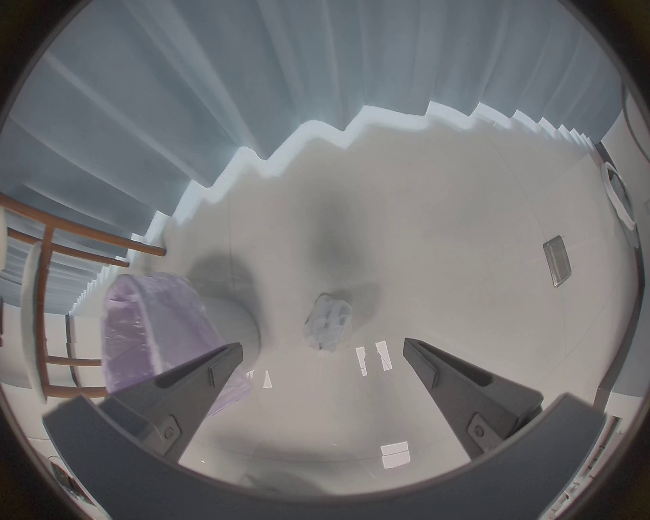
Depth of point column 333, row 154 from the viewer? A rough figure will do.
Answer: Roughly 414mm.
Is point column 228, row 206 farther from the camera than point column 300, row 272, or is it the other way around?
Answer: I'd go with point column 228, row 206.
Need depth of point column 450, row 145 from the camera. A rough figure will do.
Answer: About 375mm from the camera.
How much distance separates the camera from point column 475, row 231? A rough figure will do.
Answer: The depth is 317mm.
I'm wondering how far point column 475, row 231 is from point column 345, row 118. A rough figure will do.
Answer: My estimate is 412mm.
Let me know the depth of point column 195, row 162. A rough figure will do.
Answer: Its depth is about 343mm.
how far away is point column 345, row 118 from the camera in this shot
A rough figure will do.
Answer: Its depth is about 368mm.
